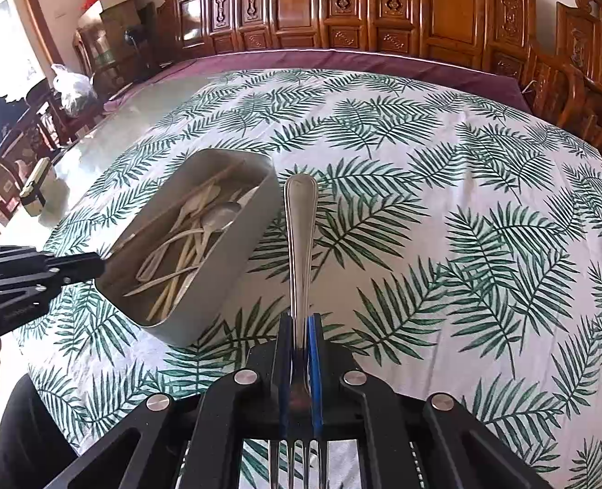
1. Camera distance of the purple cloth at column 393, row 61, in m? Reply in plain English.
0.843 metres.
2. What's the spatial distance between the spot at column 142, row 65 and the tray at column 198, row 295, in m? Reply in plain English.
I'd say 1.864 metres.
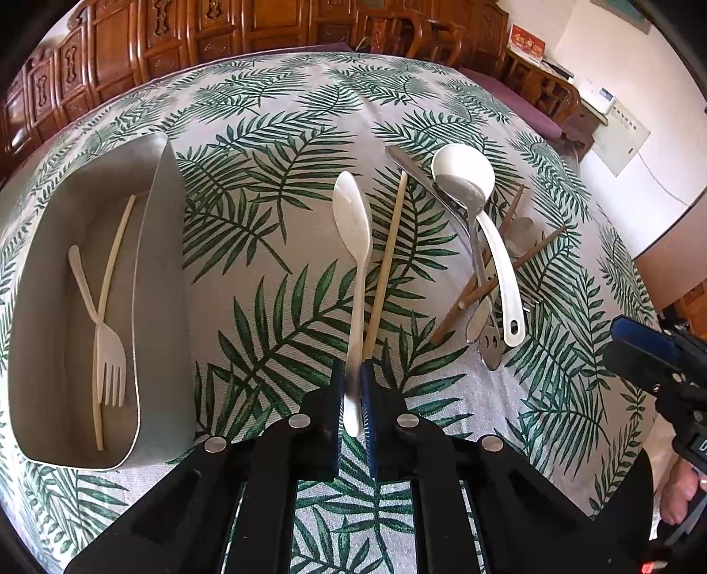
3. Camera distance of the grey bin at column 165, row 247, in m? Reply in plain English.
0.120 metres.
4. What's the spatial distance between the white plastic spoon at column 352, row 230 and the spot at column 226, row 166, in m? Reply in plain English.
I'd say 0.127 metres.
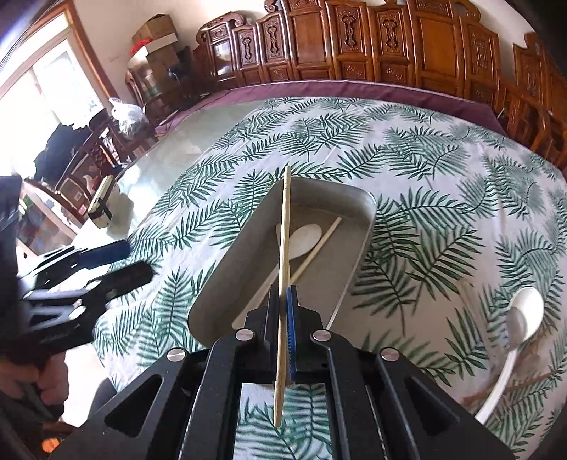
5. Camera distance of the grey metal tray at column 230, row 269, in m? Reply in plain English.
0.221 metres.
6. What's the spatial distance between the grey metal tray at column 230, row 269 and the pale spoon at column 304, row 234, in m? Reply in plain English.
I'd say 0.096 metres.
